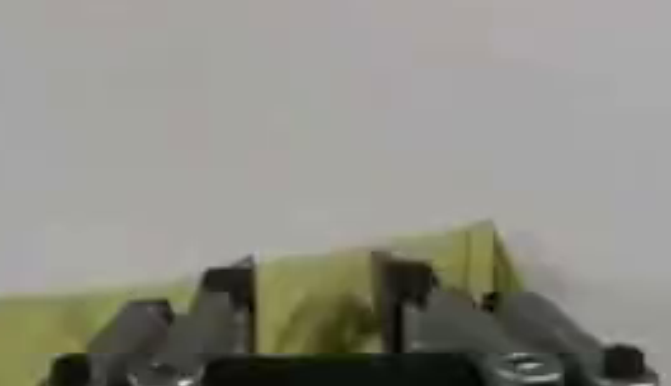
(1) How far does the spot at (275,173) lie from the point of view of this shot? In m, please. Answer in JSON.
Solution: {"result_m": 0.352}
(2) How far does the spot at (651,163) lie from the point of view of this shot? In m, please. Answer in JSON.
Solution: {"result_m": 0.353}
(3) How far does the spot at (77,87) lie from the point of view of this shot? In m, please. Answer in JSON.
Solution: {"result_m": 0.409}
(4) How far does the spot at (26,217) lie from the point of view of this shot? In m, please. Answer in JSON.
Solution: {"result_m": 0.334}
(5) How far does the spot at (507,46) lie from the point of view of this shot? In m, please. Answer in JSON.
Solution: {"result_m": 0.430}
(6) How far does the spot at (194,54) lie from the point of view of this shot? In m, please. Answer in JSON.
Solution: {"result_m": 0.433}
